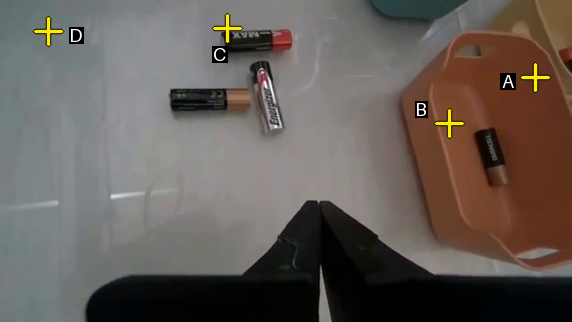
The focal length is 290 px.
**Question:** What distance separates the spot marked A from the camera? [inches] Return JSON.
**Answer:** {"result_in": 8.6}

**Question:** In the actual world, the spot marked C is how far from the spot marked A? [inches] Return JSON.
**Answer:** {"result_in": 9.2}

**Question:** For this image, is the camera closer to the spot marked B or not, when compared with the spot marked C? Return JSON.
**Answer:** {"result": false}

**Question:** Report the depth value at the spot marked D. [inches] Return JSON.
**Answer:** {"result_in": 6.6}

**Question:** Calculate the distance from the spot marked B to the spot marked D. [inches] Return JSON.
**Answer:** {"result_in": 11.3}

